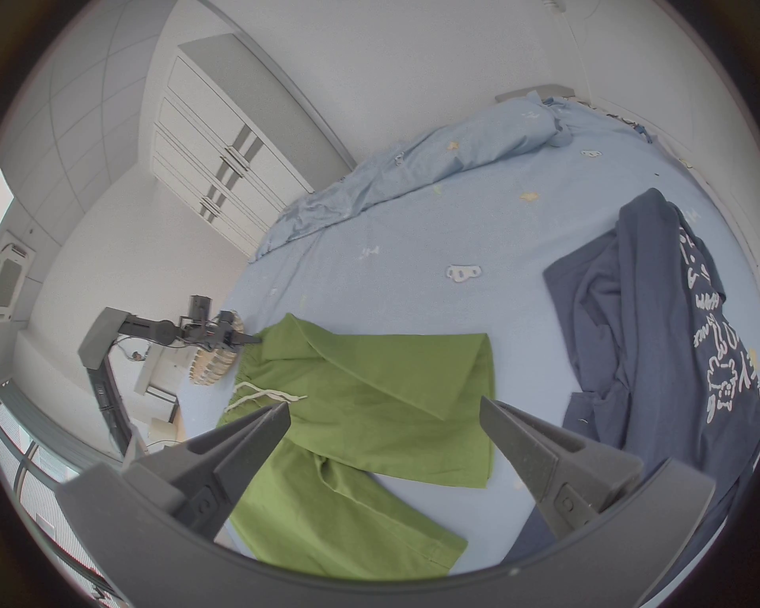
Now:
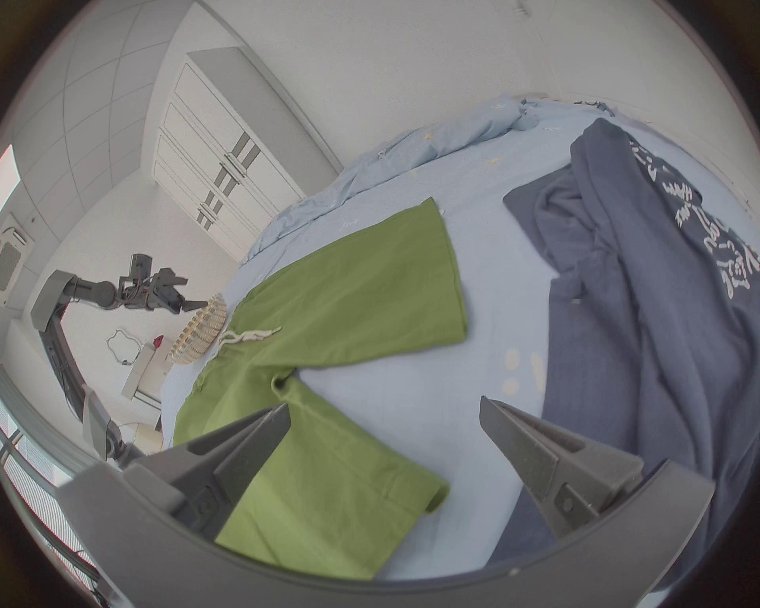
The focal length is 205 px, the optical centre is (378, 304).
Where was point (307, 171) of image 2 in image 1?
[314, 162]
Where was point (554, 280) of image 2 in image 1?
[575, 394]
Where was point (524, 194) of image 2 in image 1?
[566, 272]
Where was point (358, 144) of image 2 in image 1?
[366, 132]
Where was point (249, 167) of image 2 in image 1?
[252, 160]
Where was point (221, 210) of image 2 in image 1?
[224, 203]
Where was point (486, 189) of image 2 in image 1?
[524, 247]
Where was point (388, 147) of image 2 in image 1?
[406, 151]
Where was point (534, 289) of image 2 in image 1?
[556, 400]
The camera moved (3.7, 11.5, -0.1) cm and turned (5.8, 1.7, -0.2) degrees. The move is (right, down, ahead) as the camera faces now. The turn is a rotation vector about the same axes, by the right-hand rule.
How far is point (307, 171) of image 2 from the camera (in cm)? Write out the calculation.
Match in image 1: (314, 162)
Lens distortion: too large to triangulate
Depth by eye ≈ 130.2 cm
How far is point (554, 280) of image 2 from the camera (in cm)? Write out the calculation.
Match in image 1: (575, 394)
Lens distortion: too large to triangulate
Depth by eye ≈ 12.7 cm
